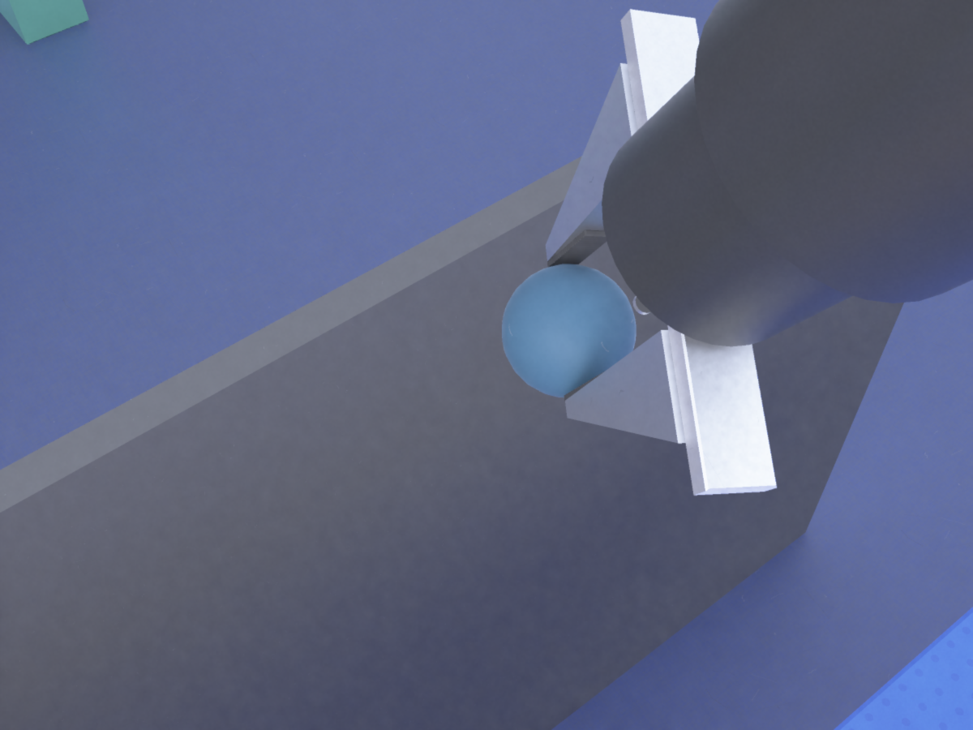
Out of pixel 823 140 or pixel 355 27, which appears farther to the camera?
pixel 355 27

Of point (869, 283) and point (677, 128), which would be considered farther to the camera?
point (677, 128)

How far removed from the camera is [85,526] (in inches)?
19.29

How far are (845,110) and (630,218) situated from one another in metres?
0.073

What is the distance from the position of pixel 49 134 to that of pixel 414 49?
0.635 meters

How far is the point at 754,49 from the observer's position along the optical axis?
0.183m

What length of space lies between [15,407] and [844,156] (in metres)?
1.474

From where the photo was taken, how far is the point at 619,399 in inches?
11.10

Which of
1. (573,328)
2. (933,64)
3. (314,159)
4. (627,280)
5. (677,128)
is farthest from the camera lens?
(314,159)

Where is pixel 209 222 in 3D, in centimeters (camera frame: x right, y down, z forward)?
(-42.5, -21.8, 168.6)

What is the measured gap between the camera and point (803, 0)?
171mm

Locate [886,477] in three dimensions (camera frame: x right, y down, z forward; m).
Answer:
(0.504, 0.142, 1.386)

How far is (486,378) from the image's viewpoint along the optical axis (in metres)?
0.625

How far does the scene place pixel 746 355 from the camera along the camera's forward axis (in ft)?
0.843

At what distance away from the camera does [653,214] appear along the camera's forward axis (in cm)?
22.8

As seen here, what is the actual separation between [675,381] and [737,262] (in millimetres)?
46

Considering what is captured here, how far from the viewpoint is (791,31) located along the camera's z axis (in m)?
0.174

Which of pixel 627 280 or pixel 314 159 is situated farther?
pixel 314 159

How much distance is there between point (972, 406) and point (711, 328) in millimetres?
1350

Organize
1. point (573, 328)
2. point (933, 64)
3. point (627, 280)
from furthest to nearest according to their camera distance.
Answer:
point (573, 328), point (627, 280), point (933, 64)

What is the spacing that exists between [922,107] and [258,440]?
1.364ft

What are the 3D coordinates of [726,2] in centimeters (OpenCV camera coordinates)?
(4.3, -6.5, 19.9)

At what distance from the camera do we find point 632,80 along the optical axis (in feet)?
0.895
